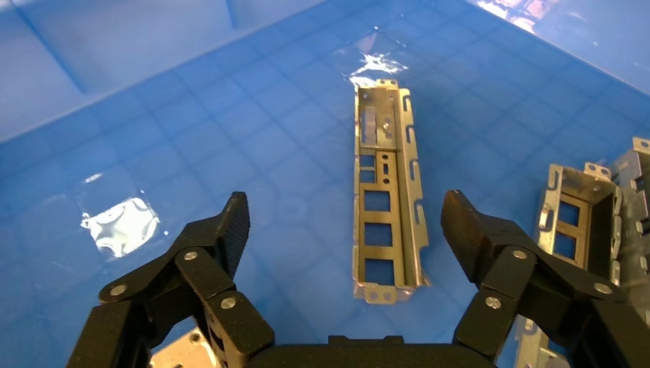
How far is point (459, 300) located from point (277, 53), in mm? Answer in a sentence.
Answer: I'd say 232 millimetres.
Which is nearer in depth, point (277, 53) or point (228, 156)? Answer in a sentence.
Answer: I'd say point (228, 156).
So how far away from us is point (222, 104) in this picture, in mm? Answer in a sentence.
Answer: It's about 252 millimetres away.
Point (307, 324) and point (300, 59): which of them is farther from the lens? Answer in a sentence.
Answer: The more distant is point (300, 59).
